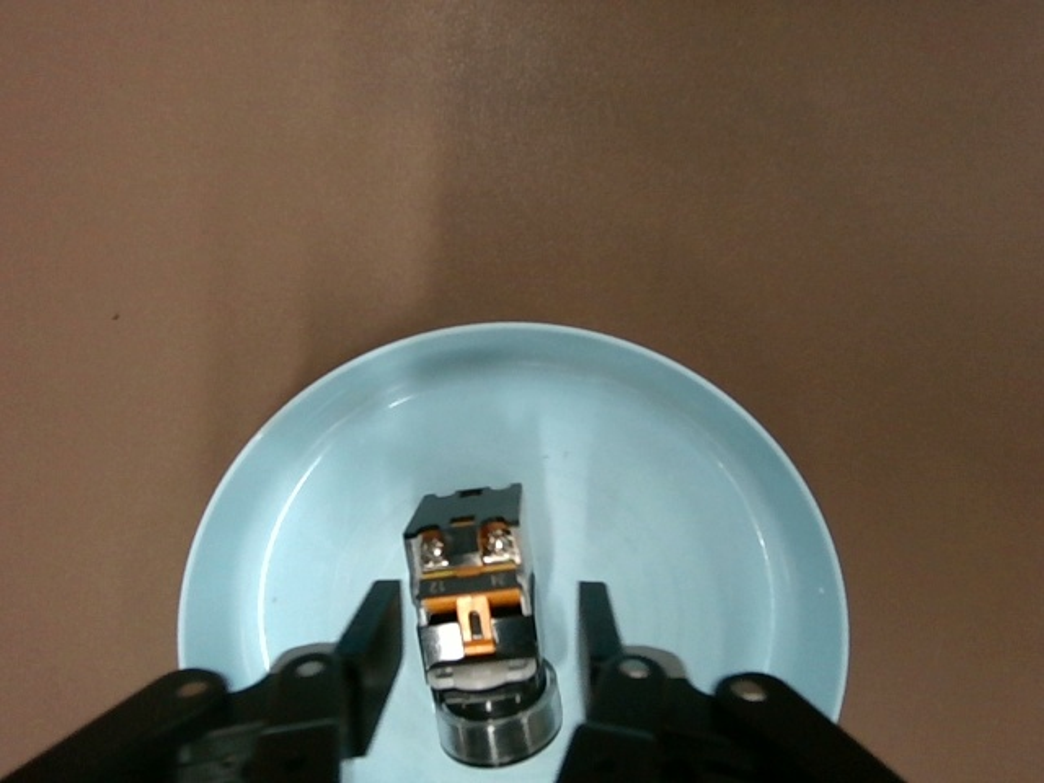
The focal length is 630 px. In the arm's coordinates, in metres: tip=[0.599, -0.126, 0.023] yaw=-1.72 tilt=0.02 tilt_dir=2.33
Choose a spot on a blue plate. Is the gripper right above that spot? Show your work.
Blue plate: pixel (661, 496)
Spot straight below the gripper: (487, 637)
Offset right in the picture ≈ 0.049 m
Offset up in the picture ≈ 0.032 m
Picture right, in the arm's axes = (cos(yaw), sin(yaw)) = (cos(-1.72), sin(-1.72)) = (-0.149, -0.989)
Picture up, in the arm's axes = (-sin(yaw), cos(yaw)) = (0.989, -0.149)
Move = offset right * picture right + offset up * picture up = 0.049 * (-0.149, -0.989) + 0.032 * (0.989, -0.149) = (0.024, -0.053) m
Target = tip + move = (0.599, -0.126) + (0.024, -0.053) = (0.623, -0.179) m
Distance to move = sqrt(0.024^2 + (-0.053)^2) = 0.058 m
Lined up (within 0.02 m)? 0.058 >= 0.02, so no
